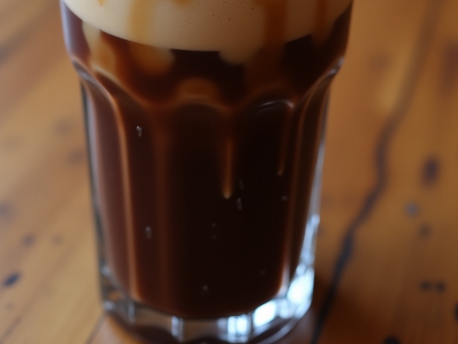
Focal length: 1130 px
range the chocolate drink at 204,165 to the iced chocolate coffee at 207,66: 3.5 cm
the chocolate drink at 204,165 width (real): 8.1 cm
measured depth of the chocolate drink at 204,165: 33.6 cm
